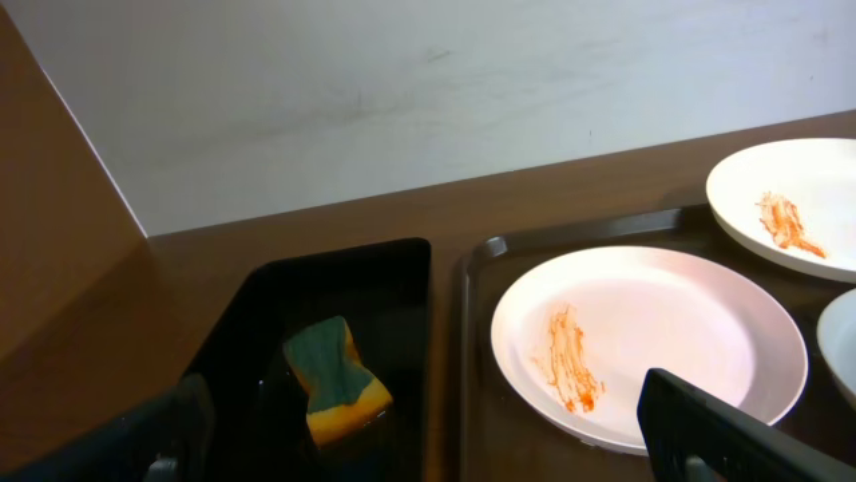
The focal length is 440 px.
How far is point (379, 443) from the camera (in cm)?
27.9
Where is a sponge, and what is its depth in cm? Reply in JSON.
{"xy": [349, 395], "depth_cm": 28.6}
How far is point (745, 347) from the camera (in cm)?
27.9
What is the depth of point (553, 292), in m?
0.359
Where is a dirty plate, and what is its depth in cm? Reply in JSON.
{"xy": [622, 309], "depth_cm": 33.1}
